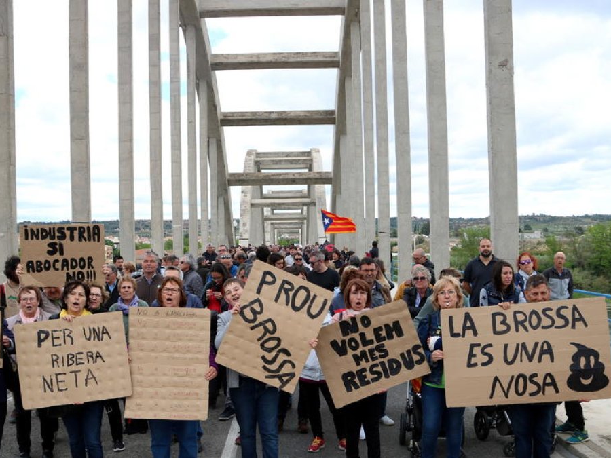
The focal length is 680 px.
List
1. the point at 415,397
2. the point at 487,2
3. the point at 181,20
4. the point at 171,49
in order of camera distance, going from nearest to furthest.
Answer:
1. the point at 415,397
2. the point at 487,2
3. the point at 171,49
4. the point at 181,20

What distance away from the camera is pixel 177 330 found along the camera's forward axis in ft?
18.3

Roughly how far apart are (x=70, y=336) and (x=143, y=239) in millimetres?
56319

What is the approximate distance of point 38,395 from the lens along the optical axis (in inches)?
213

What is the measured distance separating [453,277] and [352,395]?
136cm

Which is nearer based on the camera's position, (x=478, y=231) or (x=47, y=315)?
(x=47, y=315)

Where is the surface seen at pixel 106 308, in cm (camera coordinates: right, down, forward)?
(-233, 93, 787)

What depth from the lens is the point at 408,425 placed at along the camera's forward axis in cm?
692

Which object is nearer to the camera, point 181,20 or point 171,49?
point 171,49

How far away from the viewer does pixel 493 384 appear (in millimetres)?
5618

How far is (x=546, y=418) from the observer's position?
221 inches

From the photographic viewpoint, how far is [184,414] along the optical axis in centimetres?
538

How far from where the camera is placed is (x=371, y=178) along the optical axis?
99.1 feet

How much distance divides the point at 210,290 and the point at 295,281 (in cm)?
336

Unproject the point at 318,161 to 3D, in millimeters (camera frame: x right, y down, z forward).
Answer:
(1297, -7125, 71382)

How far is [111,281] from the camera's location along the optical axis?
934 cm

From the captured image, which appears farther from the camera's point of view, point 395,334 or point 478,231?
point 478,231

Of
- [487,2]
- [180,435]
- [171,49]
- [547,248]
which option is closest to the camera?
[180,435]

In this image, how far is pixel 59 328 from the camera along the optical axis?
5512 mm

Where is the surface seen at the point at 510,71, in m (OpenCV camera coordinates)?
(2.90, -2.23, 9.77)

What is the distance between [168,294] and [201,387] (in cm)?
90

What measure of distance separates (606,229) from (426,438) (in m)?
48.9

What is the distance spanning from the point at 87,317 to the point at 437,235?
12.3m
